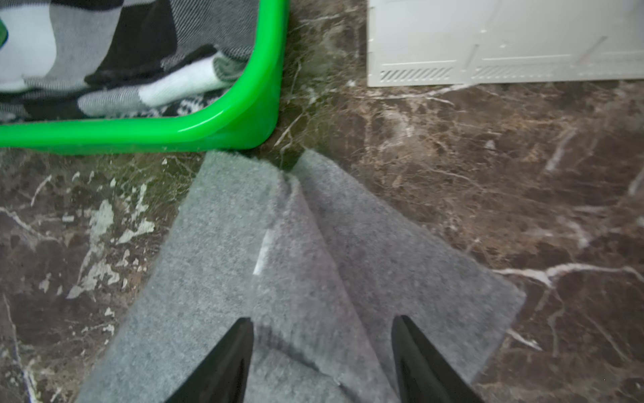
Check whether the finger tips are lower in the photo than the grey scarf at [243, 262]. Yep
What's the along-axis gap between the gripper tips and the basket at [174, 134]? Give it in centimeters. 8.1 cm
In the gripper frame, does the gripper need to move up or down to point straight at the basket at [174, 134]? Up
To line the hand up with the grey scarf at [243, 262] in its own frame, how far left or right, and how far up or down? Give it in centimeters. 6.1 cm to the left, 3.0 cm down
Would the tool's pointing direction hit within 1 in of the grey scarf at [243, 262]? Nope
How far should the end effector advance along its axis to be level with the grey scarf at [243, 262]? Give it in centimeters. 7.5 cm
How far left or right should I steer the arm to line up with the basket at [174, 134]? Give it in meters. 0.093 m to the left
